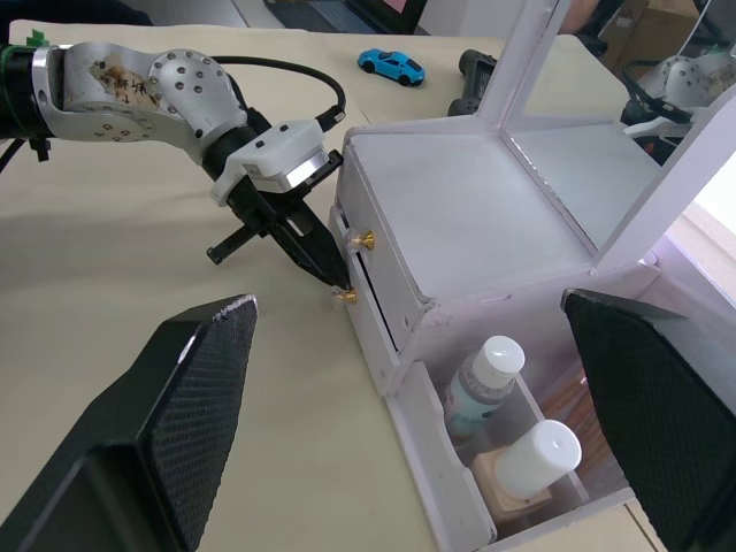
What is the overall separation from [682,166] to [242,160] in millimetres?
241

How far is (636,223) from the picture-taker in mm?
250

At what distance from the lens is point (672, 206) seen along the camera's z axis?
0.804 feet

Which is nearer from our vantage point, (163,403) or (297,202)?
(163,403)

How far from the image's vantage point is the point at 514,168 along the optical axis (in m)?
0.341

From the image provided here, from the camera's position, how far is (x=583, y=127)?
0.385 m

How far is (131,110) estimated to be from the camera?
0.295 metres

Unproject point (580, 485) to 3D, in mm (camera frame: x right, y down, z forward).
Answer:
(103, 104, 214)

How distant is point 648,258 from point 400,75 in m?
0.454

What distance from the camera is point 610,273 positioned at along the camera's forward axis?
0.289 meters

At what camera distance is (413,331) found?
0.254 meters

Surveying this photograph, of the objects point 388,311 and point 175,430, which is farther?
point 388,311

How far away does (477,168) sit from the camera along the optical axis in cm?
33.7

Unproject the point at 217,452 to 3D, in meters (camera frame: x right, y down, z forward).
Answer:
(-0.025, 0.031, 0.077)

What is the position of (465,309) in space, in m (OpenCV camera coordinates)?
(0.055, 0.021, 0.251)

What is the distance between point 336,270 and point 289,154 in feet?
0.291

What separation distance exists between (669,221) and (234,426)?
0.273m

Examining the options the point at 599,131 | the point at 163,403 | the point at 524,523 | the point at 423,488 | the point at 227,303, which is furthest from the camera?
the point at 599,131

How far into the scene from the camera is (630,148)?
1.229 feet

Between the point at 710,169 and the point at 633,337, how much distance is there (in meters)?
0.209

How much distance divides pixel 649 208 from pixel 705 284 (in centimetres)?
8.4

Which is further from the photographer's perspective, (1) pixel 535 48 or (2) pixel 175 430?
(1) pixel 535 48

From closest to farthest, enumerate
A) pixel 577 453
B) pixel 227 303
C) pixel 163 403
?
pixel 163 403, pixel 227 303, pixel 577 453
